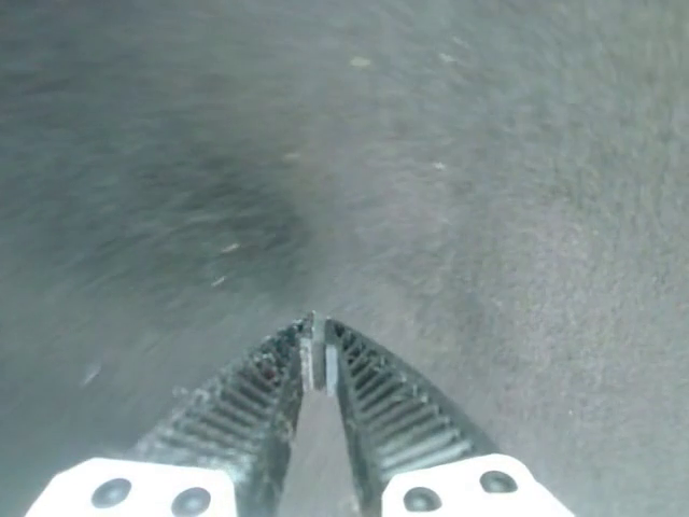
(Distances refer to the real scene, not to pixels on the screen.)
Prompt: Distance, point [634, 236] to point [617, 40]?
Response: about 2.2 inches

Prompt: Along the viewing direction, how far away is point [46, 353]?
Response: about 5.5 inches

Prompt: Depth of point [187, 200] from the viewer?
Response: about 5.2 inches

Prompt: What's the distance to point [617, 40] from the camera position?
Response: about 5.1 inches

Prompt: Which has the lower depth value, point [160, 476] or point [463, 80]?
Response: point [160, 476]

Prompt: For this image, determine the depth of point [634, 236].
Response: about 5.7 inches

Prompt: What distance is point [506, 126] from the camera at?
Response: about 5.2 inches

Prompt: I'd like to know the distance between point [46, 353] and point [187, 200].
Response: about 2.4 inches

